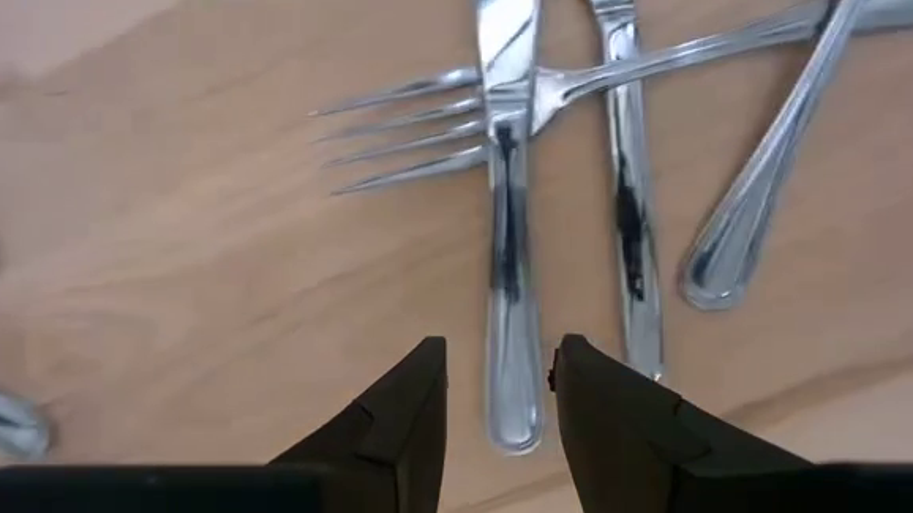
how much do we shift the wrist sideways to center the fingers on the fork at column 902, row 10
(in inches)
right 5in
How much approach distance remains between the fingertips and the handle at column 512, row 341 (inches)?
~2in
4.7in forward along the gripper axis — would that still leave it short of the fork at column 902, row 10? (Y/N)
N
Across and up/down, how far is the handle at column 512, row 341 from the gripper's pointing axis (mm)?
right 10mm; down 21mm
